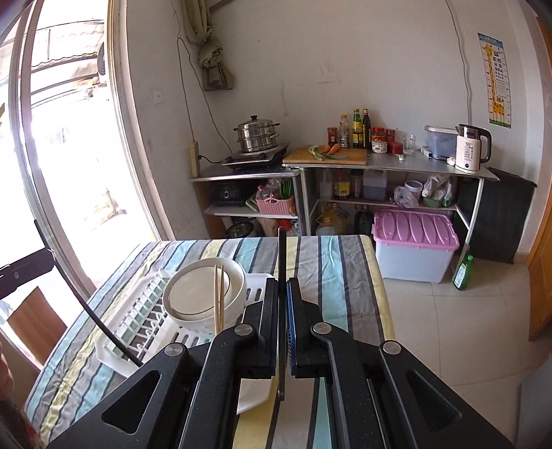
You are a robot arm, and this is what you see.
Depth of the rack at pixel (143,323) from the viewer? Answer in centimetres. Just the number.
38.1
How far do you reckon the striped cloth at pixel (335,268) is from the steamer pot at pixel (258,134)? Answer in centimetres. Just the number.
105.4
which of the striped cloth at pixel (335,268) and the pink-lidded storage box at pixel (413,243) does the camera see from farther away
pink-lidded storage box
When you look at this picture and think about how far things are from the camera, which would you say is nearer, the bowls at pixel (197,294) or the green bottle at pixel (463,272)?
bowls
What distance is there between the green bottle at pixel (463,272) and the pink-lidded storage box at pixel (413,243)? Answer in centimetres. Just the number.
42.5
